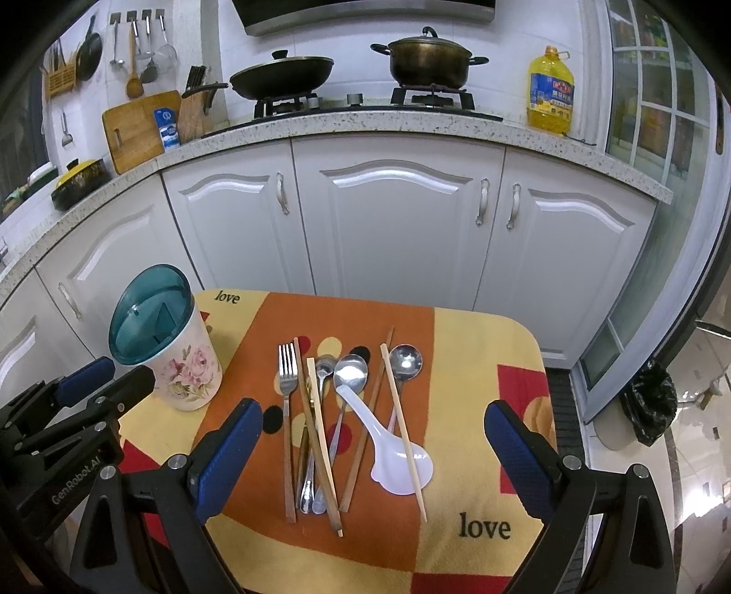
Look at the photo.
<question>I want to know how far the spot at pixel [374, 328] is from the camera. Answer in a sentence.</question>
<answer>I'd estimate 38 cm.</answer>
<question>Okay, the spot at pixel [498, 141] versus the spot at pixel [293, 202]: which one's closer to the camera? Answer in a sentence.</question>
<answer>The nearer one is the spot at pixel [498, 141].</answer>
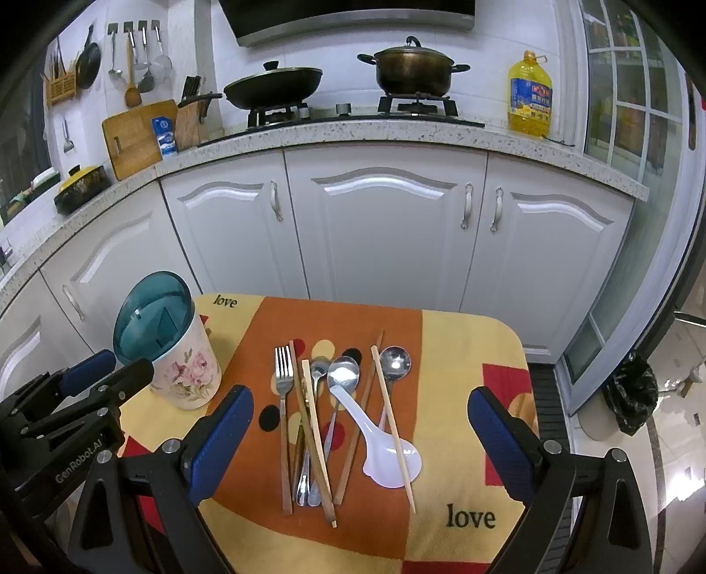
<question>I want to know how far the spot at pixel [229, 98] is from the camera. Answer in a sentence.</question>
<answer>I'd estimate 59 cm.</answer>
<question>Okay, the spot at pixel [318, 452] versus the spot at pixel [571, 256]: which one's closer to the camera? Answer in a sentence.</question>
<answer>The nearer one is the spot at pixel [318, 452].</answer>
